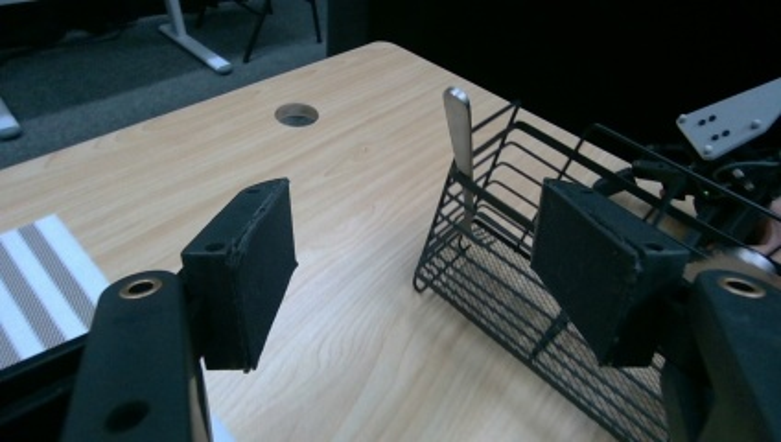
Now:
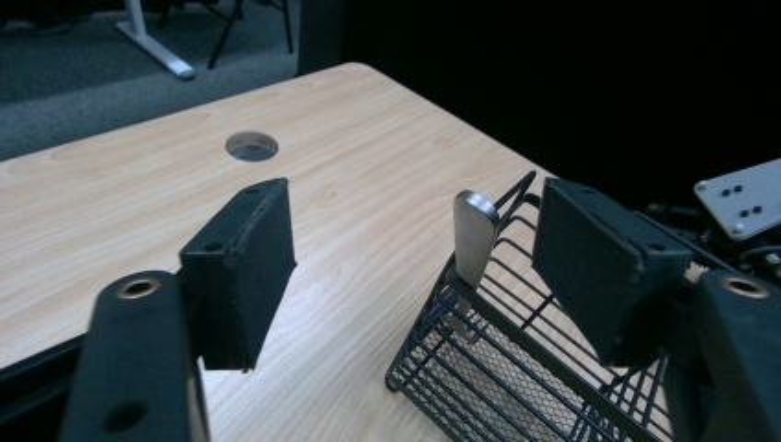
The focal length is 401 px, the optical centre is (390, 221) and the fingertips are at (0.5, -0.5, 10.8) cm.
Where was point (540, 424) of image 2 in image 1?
[540, 315]
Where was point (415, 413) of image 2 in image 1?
[437, 307]
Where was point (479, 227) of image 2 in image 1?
[460, 111]
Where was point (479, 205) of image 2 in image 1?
[458, 94]
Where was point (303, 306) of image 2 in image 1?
[346, 233]
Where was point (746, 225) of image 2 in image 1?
[714, 146]
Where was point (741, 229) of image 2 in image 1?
[710, 150]
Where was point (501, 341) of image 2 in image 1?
[508, 255]
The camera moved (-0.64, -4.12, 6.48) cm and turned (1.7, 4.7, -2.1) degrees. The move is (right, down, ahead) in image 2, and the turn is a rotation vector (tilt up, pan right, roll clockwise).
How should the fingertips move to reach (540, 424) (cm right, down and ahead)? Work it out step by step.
In image 1: (540, 315)
Lens distortion: small
Corrected for the turn = (540, 315) rotated by (-1.7, -4.7, 2.1) degrees = (501, 330)
Shift in y = 330 - 424 = -94 px
Pixels from centre = 330 - 221 = 109 px
Depth = (focal length · move down - pixels from centre · move ahead) / shift = (401 · (-4.12) - 109 · 6.48) / (-94) = (-1652.12 - 706.32) / (-94) = -2358.44 / (-94) = 25.1 cm
Right of the camera = (x - centre x) · depth / focal length = (540 - 390) · 25.1 / 401 = 9.4 cm
Down from the camera = (y - centre y) · depth / focal length = (424 - 221) · 25.1 / 401 = 12.7 cm
From the fingertips = (right, down, depth) - fingertips = (9.4, 12.7, 25.1) - (0.5, -0.5, 10.8) = (8.9, 13.2, 14.3) cm
Between the fingers? no
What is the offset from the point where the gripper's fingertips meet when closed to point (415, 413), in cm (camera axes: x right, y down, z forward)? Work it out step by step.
In image 1: (437, 307)
Lens distortion: small
Corrected for the turn = (437, 307) rotated by (-1.7, -4.7, 2.1) degrees = (401, 320)
Shift in y = 320 - 413 = -93 px
Pixels from centre = 320 - 221 = 99 px
Depth = (focal length · move down - pixels from centre · move ahead) / shift = (401 · (-4.12) - 99 · 6.48) / (-93) = (-1652.12 - 641.52) / (-93) = -2293.64 / (-93) = 24.7 cm
Right of the camera = (x - centre x) · depth / focal length = (415 - 390) · 24.7 / 401 = 1.5 cm
Down from the camera = (y - centre y) · depth / focal length = (413 - 221) · 24.7 / 401 = 11.8 cm
From the fingertips = (right, down, depth) - fingertips = (1.5, 11.8, 24.7) - (0.5, -0.5, 10.8) = (1.0, 12.3, 13.9) cm
Between the fingers? no
